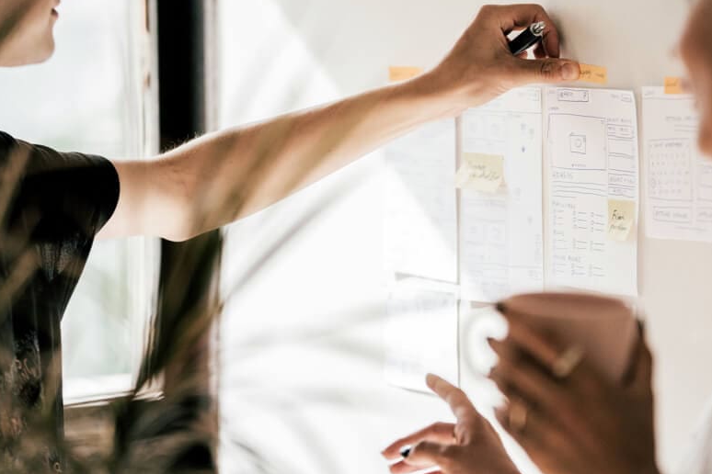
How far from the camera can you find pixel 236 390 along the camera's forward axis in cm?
265

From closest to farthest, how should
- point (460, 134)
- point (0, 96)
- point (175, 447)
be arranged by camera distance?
point (175, 447)
point (460, 134)
point (0, 96)

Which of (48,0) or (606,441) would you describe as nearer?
(606,441)

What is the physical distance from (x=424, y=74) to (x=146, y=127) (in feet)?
4.92

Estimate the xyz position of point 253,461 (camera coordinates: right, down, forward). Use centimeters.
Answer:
(-8, 17, 70)

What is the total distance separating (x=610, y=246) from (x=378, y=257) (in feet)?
2.44

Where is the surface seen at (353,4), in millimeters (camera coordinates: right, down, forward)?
(-5, -553, 2216)

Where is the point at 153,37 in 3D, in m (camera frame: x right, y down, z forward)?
(-0.63, -0.62, 2.94)

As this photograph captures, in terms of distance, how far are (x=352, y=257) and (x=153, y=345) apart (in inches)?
65.1

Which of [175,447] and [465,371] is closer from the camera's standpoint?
[175,447]

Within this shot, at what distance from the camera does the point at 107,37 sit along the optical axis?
290 cm

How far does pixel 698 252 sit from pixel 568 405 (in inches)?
18.9

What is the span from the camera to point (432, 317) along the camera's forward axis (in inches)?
82.4

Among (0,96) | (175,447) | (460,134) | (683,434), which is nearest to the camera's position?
(175,447)

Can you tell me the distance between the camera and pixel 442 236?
206cm

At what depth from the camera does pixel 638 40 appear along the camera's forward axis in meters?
1.53

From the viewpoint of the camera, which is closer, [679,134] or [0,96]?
[679,134]

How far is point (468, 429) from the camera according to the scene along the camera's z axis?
150 centimetres

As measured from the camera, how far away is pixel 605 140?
163 centimetres

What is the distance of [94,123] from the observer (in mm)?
2866

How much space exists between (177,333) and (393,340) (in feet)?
4.96

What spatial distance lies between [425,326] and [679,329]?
0.72 meters

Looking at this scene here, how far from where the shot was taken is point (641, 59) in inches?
60.4
